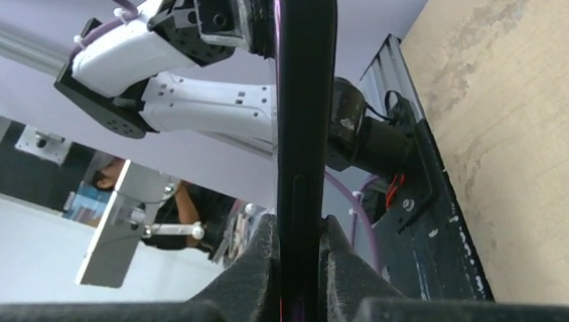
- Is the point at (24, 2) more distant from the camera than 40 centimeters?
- yep
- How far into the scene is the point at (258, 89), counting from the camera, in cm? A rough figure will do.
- 51 centimeters
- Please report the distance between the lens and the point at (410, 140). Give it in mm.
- 507 millimeters
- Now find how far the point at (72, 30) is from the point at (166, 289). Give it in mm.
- 2361 millimeters
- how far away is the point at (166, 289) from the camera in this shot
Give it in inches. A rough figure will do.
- 112 inches
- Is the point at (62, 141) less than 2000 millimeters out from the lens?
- yep
